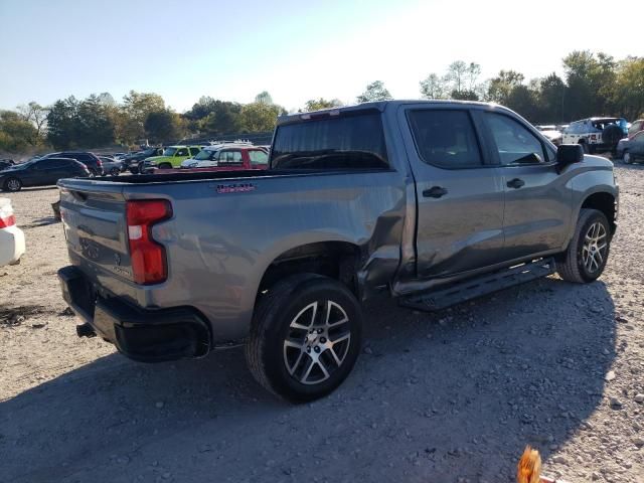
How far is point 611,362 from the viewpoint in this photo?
12.3 feet

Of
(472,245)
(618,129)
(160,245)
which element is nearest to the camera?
(160,245)

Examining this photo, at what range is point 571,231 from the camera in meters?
5.20

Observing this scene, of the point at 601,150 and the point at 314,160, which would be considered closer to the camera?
the point at 314,160

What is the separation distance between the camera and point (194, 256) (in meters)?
2.84

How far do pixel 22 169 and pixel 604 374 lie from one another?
86.8 ft

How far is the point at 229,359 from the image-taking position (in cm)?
419

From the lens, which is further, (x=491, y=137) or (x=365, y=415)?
(x=491, y=137)

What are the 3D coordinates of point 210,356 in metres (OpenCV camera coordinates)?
(-0.93, 0.96, 4.27)

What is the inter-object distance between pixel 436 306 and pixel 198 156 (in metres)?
16.2

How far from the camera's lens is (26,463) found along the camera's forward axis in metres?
2.89

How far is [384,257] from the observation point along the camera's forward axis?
12.1ft

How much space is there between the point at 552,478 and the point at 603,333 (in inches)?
83.7

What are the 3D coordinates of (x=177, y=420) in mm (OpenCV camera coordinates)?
(-934, 1155, 3301)

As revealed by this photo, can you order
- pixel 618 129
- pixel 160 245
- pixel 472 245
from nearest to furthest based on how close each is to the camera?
pixel 160 245, pixel 472 245, pixel 618 129

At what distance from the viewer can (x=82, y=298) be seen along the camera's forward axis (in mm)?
3578

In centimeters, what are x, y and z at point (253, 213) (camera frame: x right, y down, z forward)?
(-40, -16, 300)

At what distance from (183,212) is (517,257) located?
3296 millimetres

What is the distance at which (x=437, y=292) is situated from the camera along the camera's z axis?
418 cm

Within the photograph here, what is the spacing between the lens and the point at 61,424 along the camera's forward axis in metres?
3.28

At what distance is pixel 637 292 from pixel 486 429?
324 cm

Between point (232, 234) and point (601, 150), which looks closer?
point (232, 234)

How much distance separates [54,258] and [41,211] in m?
8.05
